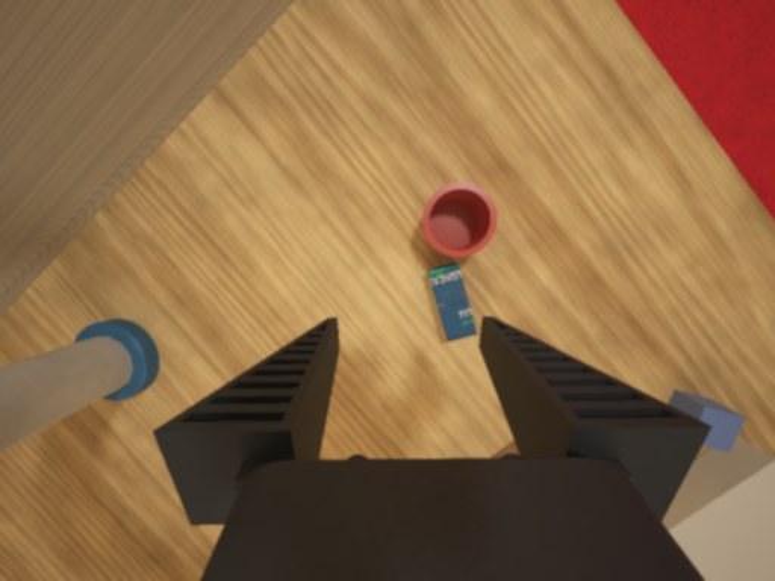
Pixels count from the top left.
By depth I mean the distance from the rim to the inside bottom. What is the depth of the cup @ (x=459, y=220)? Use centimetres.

~5.2 centimeters

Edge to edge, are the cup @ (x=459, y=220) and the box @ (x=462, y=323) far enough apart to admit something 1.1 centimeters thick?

no

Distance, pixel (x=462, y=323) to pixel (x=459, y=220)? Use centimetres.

~9.6 centimeters

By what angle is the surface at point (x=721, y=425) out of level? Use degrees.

~0 degrees

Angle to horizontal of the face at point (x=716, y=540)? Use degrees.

~0 degrees

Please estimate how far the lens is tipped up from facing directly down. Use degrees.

~10 degrees

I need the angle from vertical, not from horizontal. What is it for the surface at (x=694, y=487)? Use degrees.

~0 degrees

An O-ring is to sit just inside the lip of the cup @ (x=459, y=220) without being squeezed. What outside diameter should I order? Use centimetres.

~4.7 centimeters

